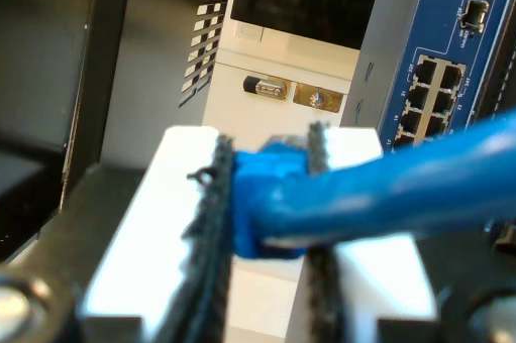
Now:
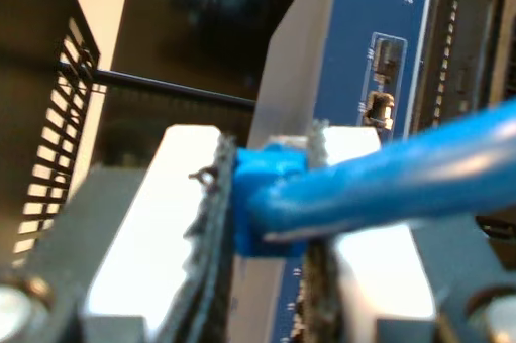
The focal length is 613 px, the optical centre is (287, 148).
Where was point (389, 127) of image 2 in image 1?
[481, 31]
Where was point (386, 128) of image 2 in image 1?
[479, 32]
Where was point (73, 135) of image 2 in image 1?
out of view
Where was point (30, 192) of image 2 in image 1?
[194, 29]
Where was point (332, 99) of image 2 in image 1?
[433, 4]
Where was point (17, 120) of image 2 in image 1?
out of view
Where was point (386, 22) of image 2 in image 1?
out of view
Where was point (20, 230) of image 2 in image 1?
[187, 61]
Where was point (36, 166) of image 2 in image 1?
[198, 7]
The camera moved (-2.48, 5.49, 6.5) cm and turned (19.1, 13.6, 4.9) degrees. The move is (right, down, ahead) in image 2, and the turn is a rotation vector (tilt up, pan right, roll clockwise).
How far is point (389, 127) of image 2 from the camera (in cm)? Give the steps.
Match in image 1: (481, 31)
Lens distortion: small
Without the rotation = (481, 31) rotated by (-19.1, -13.6, -4.9) degrees = (326, 229)
Shift in y = 229 − 127 = 102 px
Pixels from centre = 229 − 148 = 81 px
Depth = (focal length × move down − pixels from centre × move ahead) ÷ shift = (613 × 5.49 − 81 × 6.5) ÷ 102 = (3365.37 − 526.5) ÷ 102 = 2838.87 ÷ 102 = 27.8 cm
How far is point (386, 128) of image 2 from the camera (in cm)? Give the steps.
Match in image 1: (479, 32)
Lens distortion: small
Without the rotation = (479, 32) rotated by (-19.1, -13.6, -4.9) degrees = (324, 230)
Shift in y = 230 − 128 = 102 px
Pixels from centre = 230 − 148 = 82 px
Depth = (focal length × move down − pixels from centre × move ahead) ÷ shift = (613 × 5.49 − 82 × 6.5) ÷ 102 = (3365.37 − 533) ÷ 102 = 2832.37 ÷ 102 = 27.8 cm
